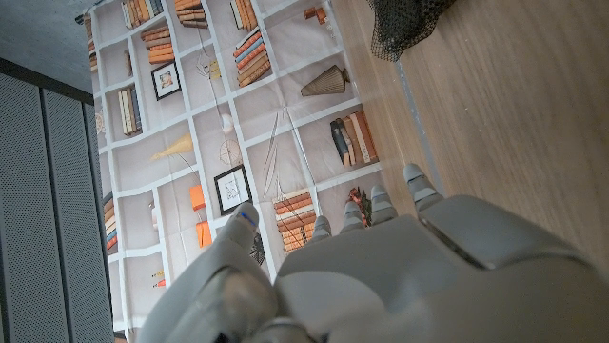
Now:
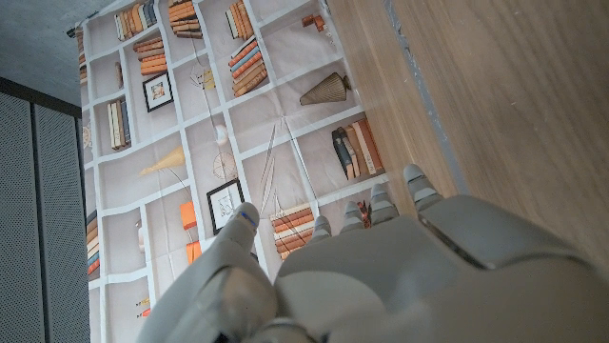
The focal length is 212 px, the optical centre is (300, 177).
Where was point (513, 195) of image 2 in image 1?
[468, 181]
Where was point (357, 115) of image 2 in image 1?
[354, 107]
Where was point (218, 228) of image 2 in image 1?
[225, 209]
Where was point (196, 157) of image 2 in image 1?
[204, 144]
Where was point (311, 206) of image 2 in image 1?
[310, 191]
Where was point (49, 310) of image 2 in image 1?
[68, 283]
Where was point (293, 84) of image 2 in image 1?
[295, 76]
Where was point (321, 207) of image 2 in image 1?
[319, 192]
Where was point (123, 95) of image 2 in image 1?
[132, 83]
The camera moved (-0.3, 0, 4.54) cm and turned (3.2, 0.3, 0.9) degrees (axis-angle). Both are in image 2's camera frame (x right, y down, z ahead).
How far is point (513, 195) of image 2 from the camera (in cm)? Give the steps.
Same point in image 1: (468, 181)
Lens distortion: small
With the camera's turn undone = (468, 181) rotated by (-3.2, -0.3, -0.9) degrees = (467, 190)
Shift in x = 467 - 513 = -46 px
Pixels from centre = 467 - 300 = 167 px
Depth = (focal length · move right - pixels from centre · move ahead) / shift = (212 · (-0.3) - 167 · 4.54) / (-46) = (-63.6 - 758.18) / (-46) = -821.78 / (-46) = 17.9 cm
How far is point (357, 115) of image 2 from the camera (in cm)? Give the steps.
Same point in image 1: (354, 107)
Lens distortion: small, but non-square pixels can throw off triangulation
Depth by eye ≈ 53.1 cm
